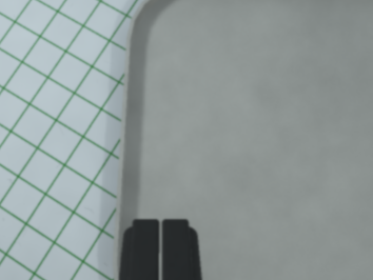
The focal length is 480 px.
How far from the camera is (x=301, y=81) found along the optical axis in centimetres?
32.4

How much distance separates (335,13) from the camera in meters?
0.334

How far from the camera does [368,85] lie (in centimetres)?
32.4

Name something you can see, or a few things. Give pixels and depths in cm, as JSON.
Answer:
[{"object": "tray", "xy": [324, 160], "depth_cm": 31.4}]

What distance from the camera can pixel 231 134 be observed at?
0.317m

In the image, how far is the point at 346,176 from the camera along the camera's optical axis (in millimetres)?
312

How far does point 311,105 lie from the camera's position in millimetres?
321

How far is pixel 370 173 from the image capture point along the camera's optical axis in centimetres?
31.2

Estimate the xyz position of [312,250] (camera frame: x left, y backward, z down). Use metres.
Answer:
(-0.077, -0.303, 0.068)

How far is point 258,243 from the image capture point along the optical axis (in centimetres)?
30.4
